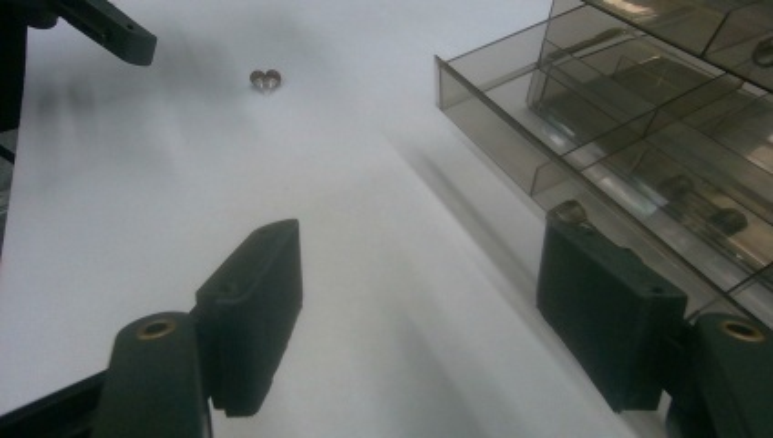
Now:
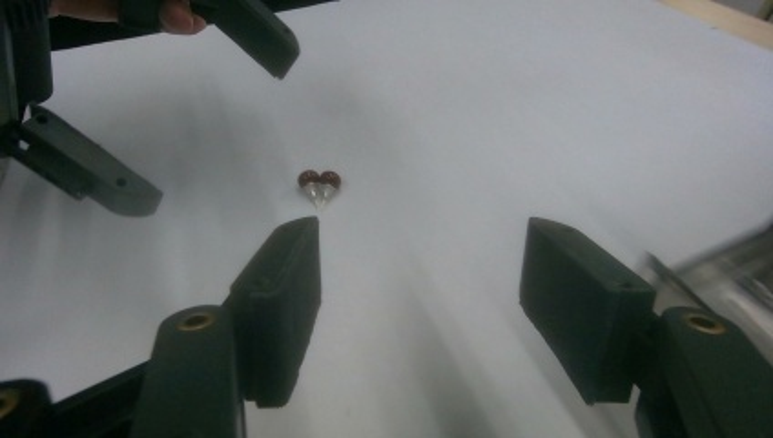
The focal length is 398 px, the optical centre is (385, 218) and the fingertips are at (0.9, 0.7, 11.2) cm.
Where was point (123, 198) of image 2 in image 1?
[132, 42]
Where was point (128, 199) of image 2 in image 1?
[136, 44]
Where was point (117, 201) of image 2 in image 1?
[128, 47]
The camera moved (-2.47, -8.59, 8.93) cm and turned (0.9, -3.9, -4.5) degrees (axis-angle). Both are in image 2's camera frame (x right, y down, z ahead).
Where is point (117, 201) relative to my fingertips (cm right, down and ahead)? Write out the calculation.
In image 1: (128, 47)
Lens distortion: small
With the camera's turn undone = (128, 47) rotated by (-0.9, 3.9, 4.5) degrees = (179, 43)
Disparity in y = 43 - 201 = -158 px
Pixels from centre = 43 - 218 = -175 px
Depth = (focal length × move down - pixels from centre × move ahead) / disparity = (398 × (-8.59) - (-175) × 8.93) / (-158) = (-3418.82 - (-1562.75)) / (-158) = -1856.07 / (-158) = 11.7 cm
Right of the camera = (x - centre x) × depth / focal length = (117 - 385) × 11.7 / 398 = -7.9 cm
Down from the camera = (y - centre y) × depth / focal length = (201 - 218) × 11.7 / 398 = -0.5 cm
Offset = (right, down, depth) - fingertips = (-7.9, -0.5, 11.7) - (0.9, 0.7, 11.2) = (-8.8, -1.2, 0.5) cm
If I closed now, would that point be between the fingertips? no
